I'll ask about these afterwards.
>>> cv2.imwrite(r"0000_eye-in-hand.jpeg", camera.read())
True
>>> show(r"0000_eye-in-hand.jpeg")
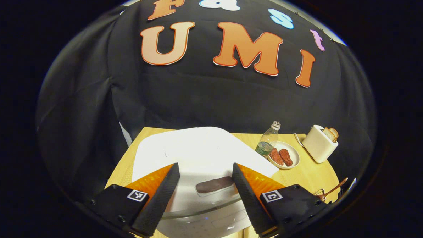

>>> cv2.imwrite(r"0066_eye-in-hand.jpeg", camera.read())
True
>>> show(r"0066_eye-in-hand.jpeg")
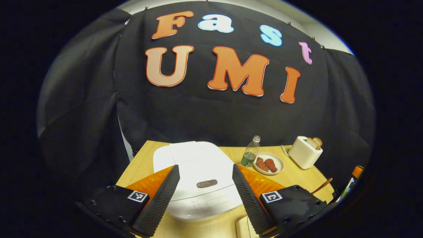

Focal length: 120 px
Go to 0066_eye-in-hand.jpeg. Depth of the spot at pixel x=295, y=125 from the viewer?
about 778mm

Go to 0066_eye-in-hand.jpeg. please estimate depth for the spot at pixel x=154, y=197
about 64mm

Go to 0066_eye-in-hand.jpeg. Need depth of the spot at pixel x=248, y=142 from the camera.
about 803mm

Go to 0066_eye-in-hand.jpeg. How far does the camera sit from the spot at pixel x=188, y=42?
about 511mm

